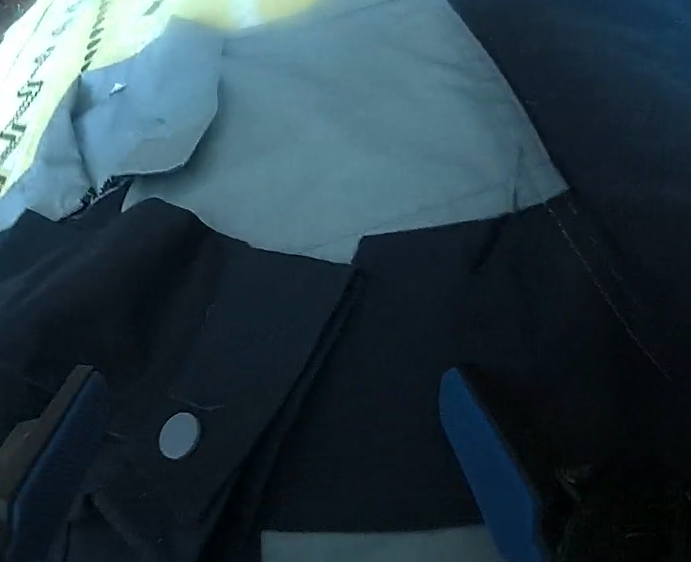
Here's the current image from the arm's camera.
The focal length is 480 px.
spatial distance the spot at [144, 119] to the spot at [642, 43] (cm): 26.1
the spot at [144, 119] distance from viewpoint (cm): 25.7
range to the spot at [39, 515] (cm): 6.2
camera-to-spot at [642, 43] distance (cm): 11.5
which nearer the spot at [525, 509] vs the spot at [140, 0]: spot at [525, 509]
